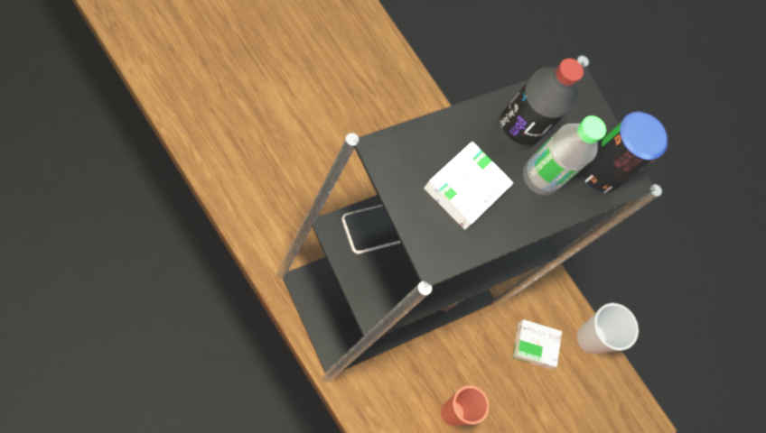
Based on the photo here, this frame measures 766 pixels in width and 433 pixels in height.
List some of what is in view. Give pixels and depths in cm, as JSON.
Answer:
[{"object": "bottle", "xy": [563, 155], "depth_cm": 110.6}, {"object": "box", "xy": [468, 185], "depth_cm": 114.7}]

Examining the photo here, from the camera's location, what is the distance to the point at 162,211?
7.754 feet

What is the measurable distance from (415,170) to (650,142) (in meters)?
0.30

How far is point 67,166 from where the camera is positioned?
2340mm

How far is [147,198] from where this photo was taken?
236.6cm

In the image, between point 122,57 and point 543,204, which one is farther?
point 122,57

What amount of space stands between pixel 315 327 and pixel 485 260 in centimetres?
61.9

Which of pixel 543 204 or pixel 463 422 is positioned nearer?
pixel 543 204

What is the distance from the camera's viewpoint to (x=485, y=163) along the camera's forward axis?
1.16 m

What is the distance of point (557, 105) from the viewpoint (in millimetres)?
1110

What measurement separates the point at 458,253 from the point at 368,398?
62.1 cm

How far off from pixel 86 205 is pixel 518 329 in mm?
1194

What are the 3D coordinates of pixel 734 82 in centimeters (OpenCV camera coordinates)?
(119.0, -45.4, 303.0)

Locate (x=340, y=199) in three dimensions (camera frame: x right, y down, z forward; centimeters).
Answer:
(-8.4, -3.4, 180.0)

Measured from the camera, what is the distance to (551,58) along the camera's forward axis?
2.87 meters

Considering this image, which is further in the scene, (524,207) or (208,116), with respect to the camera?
(208,116)

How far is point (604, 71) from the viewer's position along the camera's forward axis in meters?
2.90

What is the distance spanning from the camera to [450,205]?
114.0 cm
